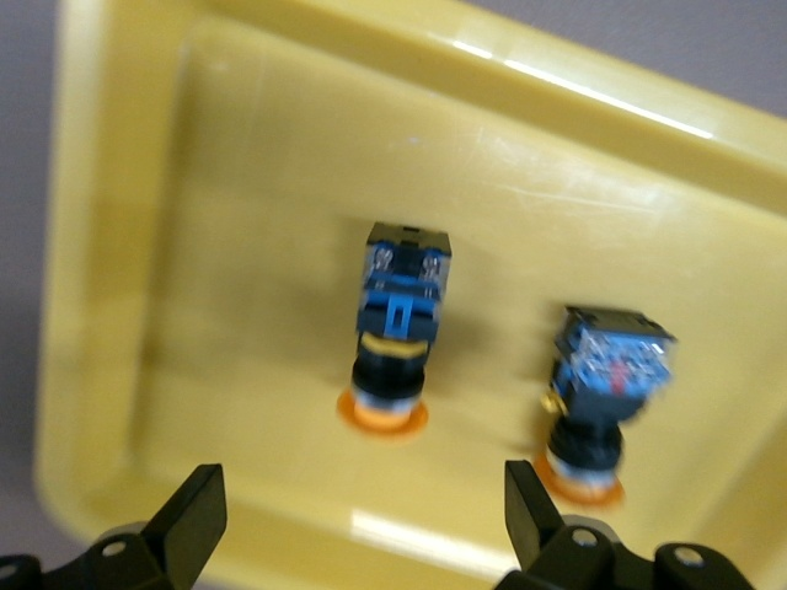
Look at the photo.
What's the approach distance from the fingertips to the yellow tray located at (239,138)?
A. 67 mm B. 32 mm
B
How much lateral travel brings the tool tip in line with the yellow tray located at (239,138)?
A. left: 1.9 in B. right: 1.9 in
A
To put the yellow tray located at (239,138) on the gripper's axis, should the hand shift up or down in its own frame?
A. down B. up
B
